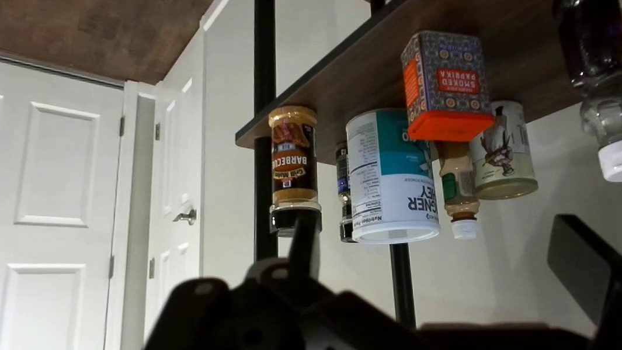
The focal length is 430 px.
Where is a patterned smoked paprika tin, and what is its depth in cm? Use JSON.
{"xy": [450, 114], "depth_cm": 34.3}
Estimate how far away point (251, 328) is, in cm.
11.3
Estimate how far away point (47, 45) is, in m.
2.10
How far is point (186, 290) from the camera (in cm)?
10.5
